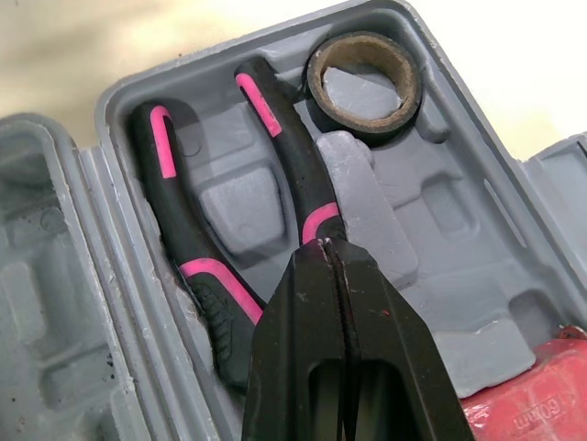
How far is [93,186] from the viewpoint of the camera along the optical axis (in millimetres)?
105

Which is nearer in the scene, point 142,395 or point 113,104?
point 142,395

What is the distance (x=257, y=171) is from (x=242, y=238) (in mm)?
23

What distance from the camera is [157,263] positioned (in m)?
0.103

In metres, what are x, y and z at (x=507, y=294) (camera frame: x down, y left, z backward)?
(0.022, -0.066, -0.109)

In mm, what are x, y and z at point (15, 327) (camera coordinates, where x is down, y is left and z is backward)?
(31, 83, -107)

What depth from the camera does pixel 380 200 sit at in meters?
0.115

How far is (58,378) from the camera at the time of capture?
4.08 inches

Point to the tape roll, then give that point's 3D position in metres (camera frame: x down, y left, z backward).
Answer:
(364,126), at (-0.032, -0.023, -0.119)

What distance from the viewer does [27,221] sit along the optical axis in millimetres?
113

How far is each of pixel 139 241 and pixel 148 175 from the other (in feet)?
0.068

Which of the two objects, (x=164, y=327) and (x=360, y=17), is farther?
(x=360, y=17)

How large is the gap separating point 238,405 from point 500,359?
7.4 cm

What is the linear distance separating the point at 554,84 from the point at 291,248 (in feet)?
0.402

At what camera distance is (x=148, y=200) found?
10.9cm

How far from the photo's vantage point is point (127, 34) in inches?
5.45

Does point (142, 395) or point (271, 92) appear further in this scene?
point (271, 92)

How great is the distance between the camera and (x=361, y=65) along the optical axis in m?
0.129
